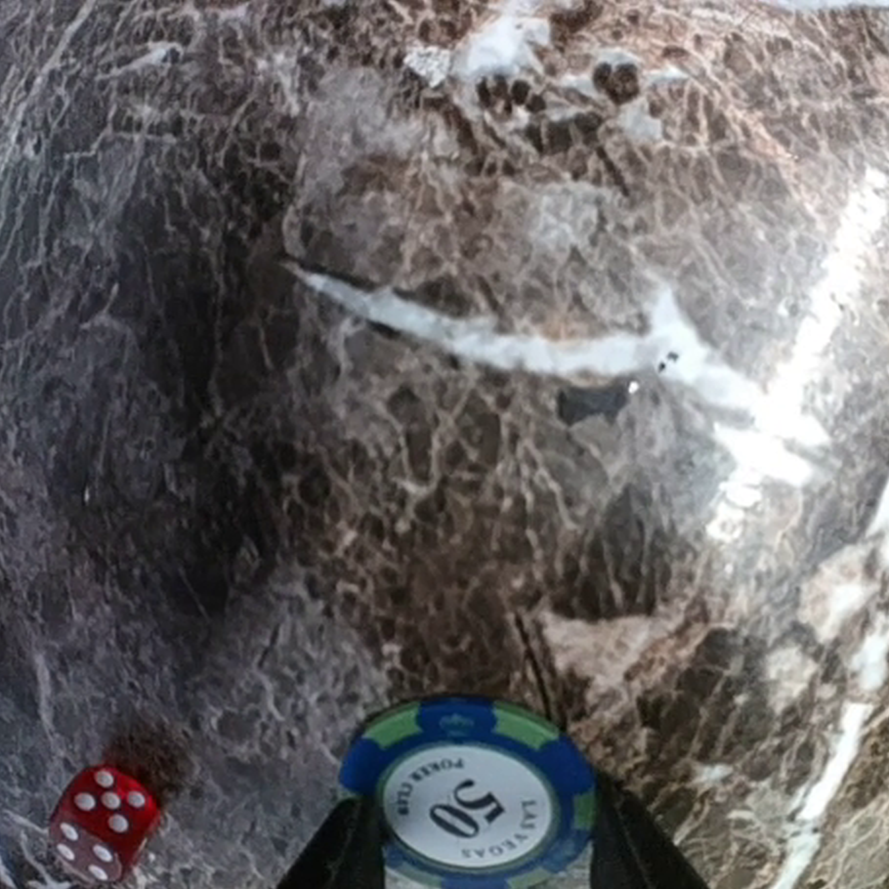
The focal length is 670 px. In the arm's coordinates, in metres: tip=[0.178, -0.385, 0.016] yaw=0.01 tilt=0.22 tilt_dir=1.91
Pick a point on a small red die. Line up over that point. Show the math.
Small red die: at (104, 819)
Where the gripper would land: (487, 825)
Gap right in the picture ≈ -0.063 m
Gap up in the picture ≈ -0.002 m
Picture right, in the arm's axes = (cos(yaw), sin(yaw)) = (cos(0.01), sin(0.01)) = (1.000, 0.010)
Picture up, in the arm's axes = (-sin(yaw), cos(yaw)) = (-0.010, 1.000)
Move = gap right · picture right + gap up · picture up = -0.063 · (1.000, 0.010) + (-0.002) · (-0.010, 1.000) = (-0.063, -0.003) m
New position = tip + move = (0.178, -0.385) + (-0.063, -0.003) = (0.115, -0.388) m
Length of the move = √((-0.063)² + (-0.003)²) = 0.063 m
Lined up to begin with (within 0.02 m)? 0.063 ≥ 0.02, so no
